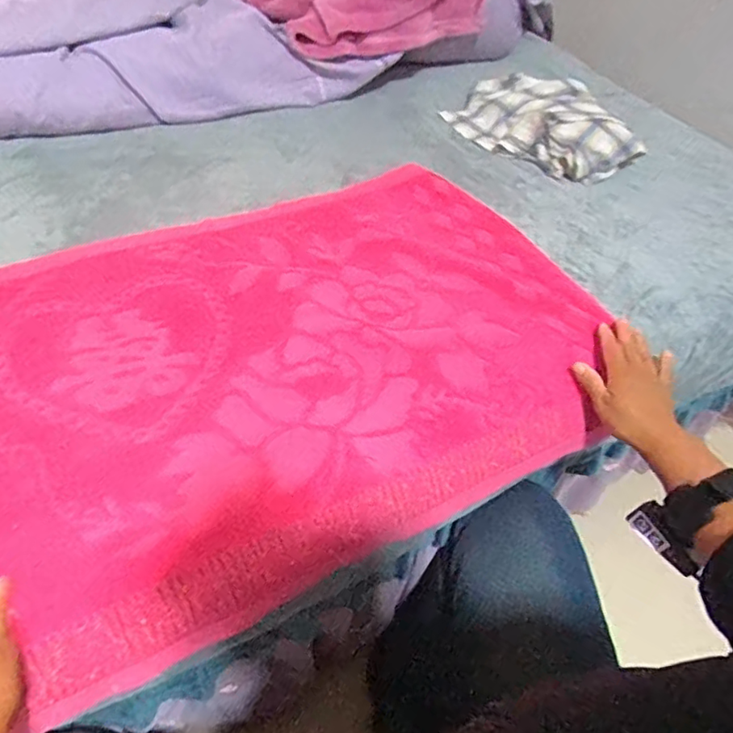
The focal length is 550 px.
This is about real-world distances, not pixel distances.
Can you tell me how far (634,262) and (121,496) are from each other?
25.43 inches

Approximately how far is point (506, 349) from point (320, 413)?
8.63 inches

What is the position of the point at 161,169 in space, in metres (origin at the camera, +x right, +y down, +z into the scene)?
(-0.285, -0.274, 0.764)

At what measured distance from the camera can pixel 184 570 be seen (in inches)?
16.96

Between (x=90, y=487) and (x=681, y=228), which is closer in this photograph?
(x=90, y=487)

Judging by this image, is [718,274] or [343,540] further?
[718,274]

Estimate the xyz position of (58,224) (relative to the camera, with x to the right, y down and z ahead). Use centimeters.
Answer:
(-37.7, -17.3, 67.1)

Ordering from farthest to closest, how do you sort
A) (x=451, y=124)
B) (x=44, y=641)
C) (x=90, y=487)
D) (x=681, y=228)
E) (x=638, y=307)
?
(x=451, y=124) > (x=681, y=228) > (x=638, y=307) > (x=90, y=487) > (x=44, y=641)

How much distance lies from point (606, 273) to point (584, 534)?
1.493 feet

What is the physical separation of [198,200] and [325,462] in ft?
1.479

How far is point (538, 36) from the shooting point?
1.113 meters

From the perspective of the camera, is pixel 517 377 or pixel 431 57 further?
pixel 431 57

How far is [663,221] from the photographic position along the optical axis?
76.2 cm

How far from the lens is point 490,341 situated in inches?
23.62

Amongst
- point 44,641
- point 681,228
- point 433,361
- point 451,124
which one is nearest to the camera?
point 44,641

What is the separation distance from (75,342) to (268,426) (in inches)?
8.76

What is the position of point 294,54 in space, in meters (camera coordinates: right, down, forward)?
(-0.115, -0.497, 0.874)

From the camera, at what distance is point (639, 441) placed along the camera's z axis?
52.7cm

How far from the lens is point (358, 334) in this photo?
581 millimetres

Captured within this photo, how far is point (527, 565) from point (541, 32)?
108.1 centimetres

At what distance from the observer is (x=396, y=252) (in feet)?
2.237

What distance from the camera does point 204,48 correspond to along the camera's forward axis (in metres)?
0.845

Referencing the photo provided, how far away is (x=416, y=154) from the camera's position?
2.823 feet
